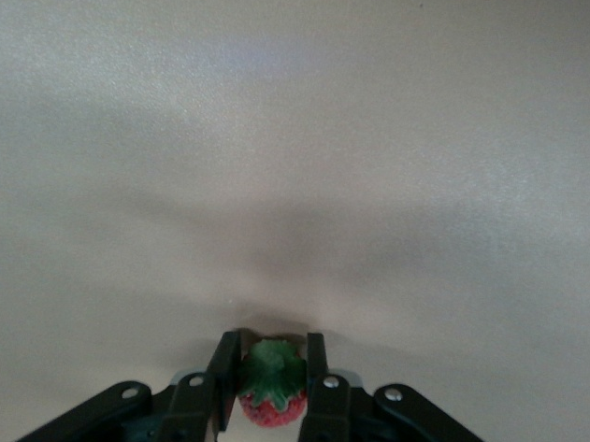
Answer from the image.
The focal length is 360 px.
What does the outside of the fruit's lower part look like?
Bumpy and speckled

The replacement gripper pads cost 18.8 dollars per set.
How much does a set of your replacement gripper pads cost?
A set of replacement gripper pads costs 18.8 dollars.

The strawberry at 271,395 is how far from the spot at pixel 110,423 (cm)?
5.9 centimeters.

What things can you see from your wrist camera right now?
I can see a strawberry, my two black gripper fingers and a plain pale surface.

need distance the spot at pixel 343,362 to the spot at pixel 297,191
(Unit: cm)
7.8 centimeters.

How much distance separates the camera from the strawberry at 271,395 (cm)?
13.9 centimeters.

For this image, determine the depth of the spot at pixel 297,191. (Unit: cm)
14.8 centimeters.

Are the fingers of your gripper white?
No, they're black.

